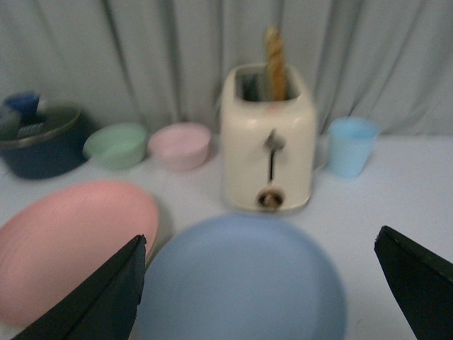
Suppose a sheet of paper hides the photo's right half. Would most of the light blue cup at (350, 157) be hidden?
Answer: yes
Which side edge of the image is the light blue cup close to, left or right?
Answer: right
